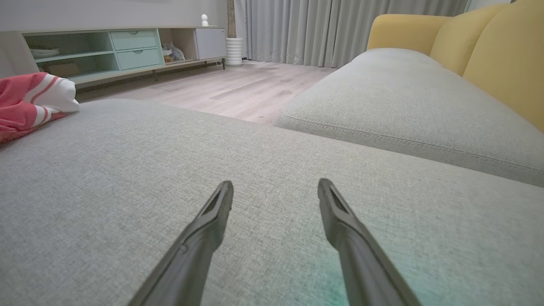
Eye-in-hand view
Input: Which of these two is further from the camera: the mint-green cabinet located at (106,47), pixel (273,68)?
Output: pixel (273,68)
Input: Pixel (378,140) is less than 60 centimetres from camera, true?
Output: yes
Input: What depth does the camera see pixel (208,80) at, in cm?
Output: 224.3 centimetres
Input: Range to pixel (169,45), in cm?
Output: 228.5 centimetres
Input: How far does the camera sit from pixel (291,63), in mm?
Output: 3440 millimetres
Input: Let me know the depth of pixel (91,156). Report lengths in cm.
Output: 19.4 centimetres
